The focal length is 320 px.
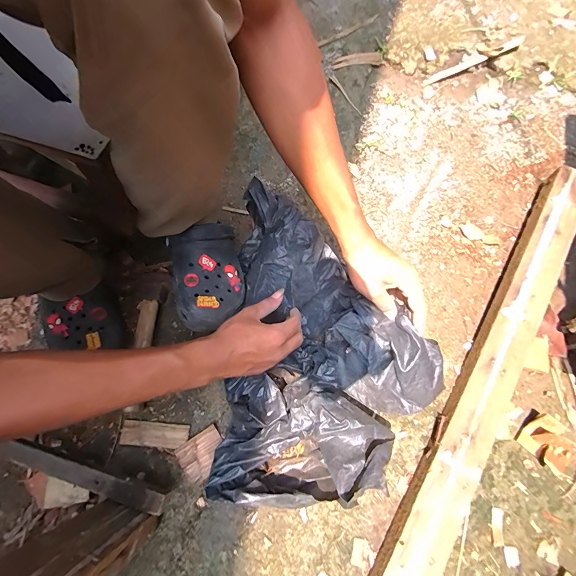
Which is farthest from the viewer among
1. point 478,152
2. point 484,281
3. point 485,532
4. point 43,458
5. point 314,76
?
point 478,152

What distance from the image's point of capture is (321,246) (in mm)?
525

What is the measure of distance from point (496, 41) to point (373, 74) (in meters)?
0.311

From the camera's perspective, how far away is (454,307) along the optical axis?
22.53 inches

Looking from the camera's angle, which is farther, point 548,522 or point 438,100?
point 438,100

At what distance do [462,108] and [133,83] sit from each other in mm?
764

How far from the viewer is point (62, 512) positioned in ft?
1.434

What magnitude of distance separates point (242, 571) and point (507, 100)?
3.374 ft

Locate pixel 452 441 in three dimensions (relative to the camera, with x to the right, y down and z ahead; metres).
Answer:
(0.229, 0.213, 0.443)

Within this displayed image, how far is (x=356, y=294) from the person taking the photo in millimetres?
449

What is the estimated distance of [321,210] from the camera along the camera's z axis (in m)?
0.382

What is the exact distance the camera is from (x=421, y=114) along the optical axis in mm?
710

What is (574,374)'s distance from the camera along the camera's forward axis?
515 mm

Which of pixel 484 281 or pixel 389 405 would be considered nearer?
pixel 389 405

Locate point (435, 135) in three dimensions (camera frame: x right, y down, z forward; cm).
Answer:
(32.0, -33.1, 69.2)

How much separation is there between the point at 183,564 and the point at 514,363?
55.3 cm

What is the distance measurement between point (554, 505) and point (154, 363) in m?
0.582

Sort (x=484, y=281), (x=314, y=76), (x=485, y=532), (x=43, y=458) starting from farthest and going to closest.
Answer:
(x=484, y=281) > (x=485, y=532) > (x=43, y=458) > (x=314, y=76)

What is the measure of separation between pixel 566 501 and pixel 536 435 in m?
0.093

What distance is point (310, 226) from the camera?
0.509m

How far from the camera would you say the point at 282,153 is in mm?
356

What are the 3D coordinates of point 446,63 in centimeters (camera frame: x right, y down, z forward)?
(37.1, -52.5, 74.7)

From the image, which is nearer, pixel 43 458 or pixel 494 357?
pixel 43 458
